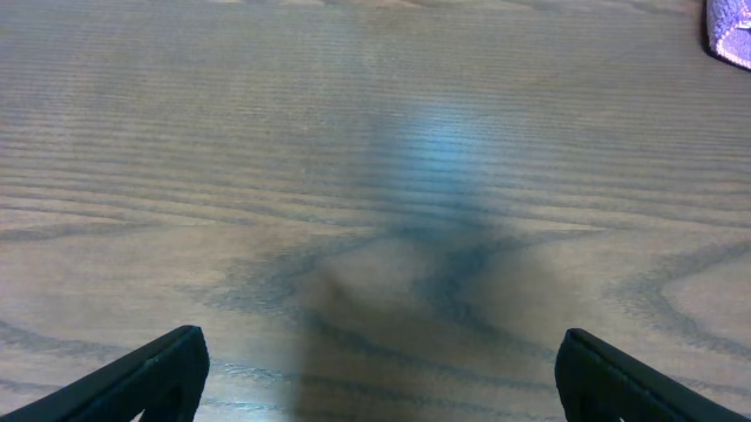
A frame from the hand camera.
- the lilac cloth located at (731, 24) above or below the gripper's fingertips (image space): above
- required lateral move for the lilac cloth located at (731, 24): right
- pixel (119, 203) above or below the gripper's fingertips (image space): above
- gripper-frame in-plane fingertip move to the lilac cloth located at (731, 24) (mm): right 260, then up 73
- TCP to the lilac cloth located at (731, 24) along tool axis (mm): 241
